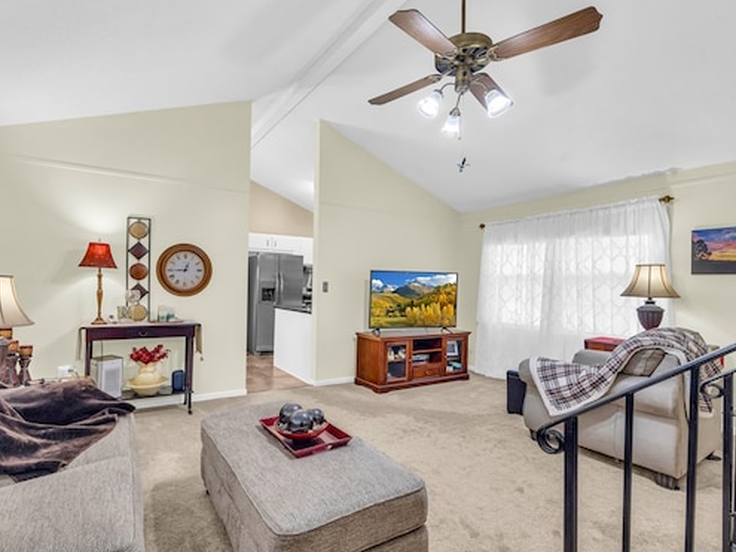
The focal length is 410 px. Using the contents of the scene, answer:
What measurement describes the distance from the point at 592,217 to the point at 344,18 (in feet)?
10.4

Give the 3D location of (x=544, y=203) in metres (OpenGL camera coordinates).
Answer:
(1.99, 0.83, -4.95)

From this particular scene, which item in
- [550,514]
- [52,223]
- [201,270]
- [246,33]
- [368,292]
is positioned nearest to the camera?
[550,514]

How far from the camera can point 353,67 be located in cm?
342

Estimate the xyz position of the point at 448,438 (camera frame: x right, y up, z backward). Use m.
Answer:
(0.58, -1.21, -3.12)

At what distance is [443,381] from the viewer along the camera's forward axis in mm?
4857

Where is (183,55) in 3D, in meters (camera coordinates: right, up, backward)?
(-1.23, 1.46, -2.62)

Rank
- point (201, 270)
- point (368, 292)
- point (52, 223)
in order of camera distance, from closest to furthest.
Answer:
point (52, 223), point (201, 270), point (368, 292)

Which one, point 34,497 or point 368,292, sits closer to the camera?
point 34,497

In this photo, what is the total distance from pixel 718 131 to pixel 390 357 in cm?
328

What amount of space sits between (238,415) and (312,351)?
242 centimetres

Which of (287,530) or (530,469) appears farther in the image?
(530,469)

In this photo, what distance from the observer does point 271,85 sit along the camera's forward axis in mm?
3638

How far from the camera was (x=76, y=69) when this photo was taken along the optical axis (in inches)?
93.3

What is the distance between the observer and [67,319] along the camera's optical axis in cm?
317

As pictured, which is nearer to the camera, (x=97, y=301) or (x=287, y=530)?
(x=287, y=530)

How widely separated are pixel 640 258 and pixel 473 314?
6.76 ft

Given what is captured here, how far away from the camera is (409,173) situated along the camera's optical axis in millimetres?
5131

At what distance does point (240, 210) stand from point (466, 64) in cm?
261

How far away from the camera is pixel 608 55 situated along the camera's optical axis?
284cm

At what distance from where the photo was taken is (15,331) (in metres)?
2.96

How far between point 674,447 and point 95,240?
429 cm

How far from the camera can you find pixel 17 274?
9.74 ft
